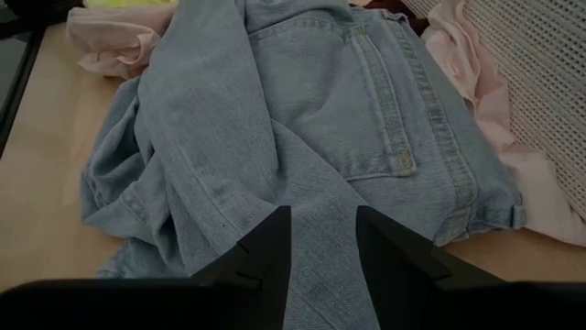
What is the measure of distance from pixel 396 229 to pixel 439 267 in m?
0.022

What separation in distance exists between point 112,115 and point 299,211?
0.679ft

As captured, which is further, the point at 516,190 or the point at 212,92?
the point at 212,92

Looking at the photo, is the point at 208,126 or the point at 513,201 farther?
the point at 208,126

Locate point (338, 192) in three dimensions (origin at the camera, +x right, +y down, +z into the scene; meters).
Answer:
(0.025, 0.014, 0.168)

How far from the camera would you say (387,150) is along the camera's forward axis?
0.176m

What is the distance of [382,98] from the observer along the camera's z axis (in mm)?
191

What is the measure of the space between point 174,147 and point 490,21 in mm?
244

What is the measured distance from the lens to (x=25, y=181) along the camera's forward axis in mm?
290

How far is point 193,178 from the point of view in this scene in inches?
7.66

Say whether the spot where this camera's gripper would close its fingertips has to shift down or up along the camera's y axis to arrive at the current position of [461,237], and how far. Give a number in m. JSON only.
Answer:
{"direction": "down", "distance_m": 0.025}

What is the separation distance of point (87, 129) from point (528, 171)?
0.406 metres

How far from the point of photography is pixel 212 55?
0.734 feet

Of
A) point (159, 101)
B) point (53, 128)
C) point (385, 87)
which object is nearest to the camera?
point (385, 87)

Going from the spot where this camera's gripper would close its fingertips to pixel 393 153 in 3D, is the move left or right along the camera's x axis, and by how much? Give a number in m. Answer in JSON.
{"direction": "right", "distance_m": 0.047}

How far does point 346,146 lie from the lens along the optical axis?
0.186 m

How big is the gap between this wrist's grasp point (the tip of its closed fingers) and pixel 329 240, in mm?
51

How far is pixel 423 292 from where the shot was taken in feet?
0.198

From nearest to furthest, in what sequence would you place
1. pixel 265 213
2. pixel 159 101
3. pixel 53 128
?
pixel 265 213, pixel 159 101, pixel 53 128

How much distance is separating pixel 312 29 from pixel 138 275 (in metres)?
0.220

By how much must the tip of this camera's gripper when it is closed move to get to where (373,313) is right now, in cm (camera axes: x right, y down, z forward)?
(2.9, 5.6, 4.1)

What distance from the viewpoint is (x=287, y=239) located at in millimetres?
88

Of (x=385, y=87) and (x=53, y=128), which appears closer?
(x=385, y=87)

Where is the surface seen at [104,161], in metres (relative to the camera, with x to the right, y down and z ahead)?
(-0.151, -0.004, 0.233)

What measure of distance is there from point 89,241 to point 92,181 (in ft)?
0.176

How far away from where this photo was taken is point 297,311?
150mm

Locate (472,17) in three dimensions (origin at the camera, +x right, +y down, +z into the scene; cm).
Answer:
(13.7, -11.5, 22.6)
